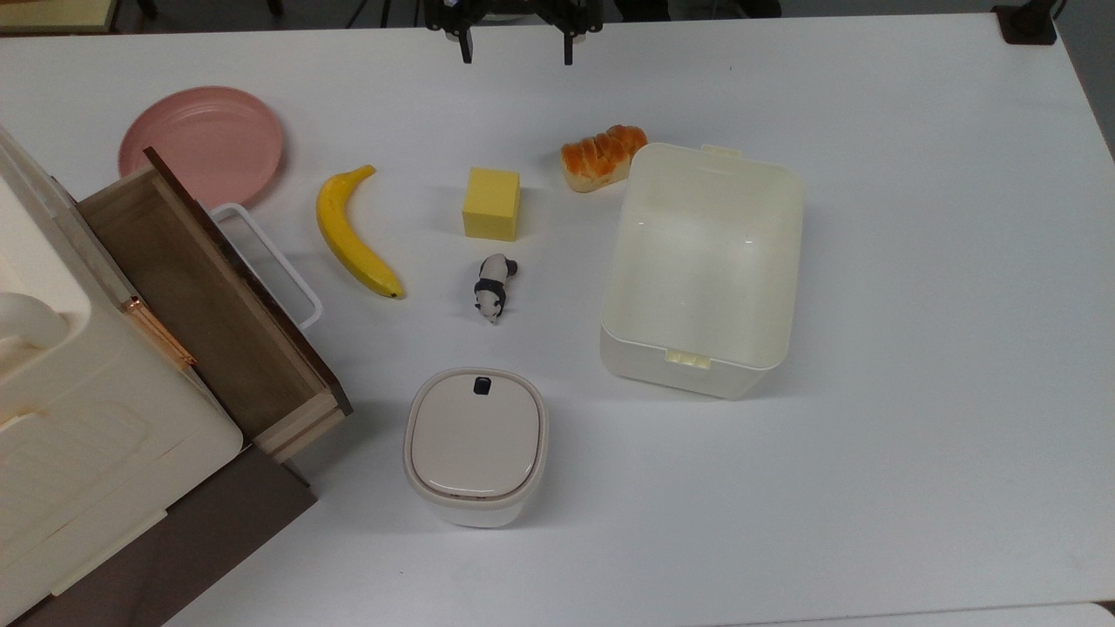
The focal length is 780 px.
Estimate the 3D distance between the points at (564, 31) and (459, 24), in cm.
9.1
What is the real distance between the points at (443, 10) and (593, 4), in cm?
13.3
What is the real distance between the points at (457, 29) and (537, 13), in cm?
7.6
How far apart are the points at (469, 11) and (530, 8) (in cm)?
5.2
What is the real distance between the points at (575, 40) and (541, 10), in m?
0.06
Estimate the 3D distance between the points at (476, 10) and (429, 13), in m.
0.04
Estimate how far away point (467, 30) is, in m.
0.70
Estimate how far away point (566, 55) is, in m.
0.70
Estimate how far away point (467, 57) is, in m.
0.71
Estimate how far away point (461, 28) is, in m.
0.67
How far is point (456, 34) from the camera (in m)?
0.68
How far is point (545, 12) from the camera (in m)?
0.65
